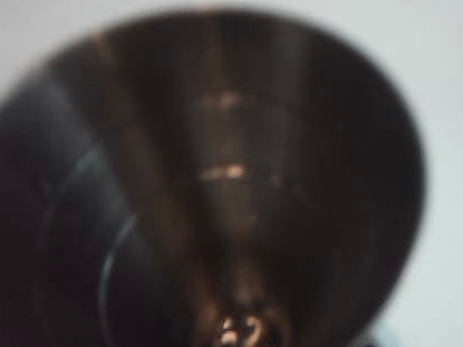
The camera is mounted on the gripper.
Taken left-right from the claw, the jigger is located 0.04 meters to the left.
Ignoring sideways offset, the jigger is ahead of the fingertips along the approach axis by 0.08 meters.
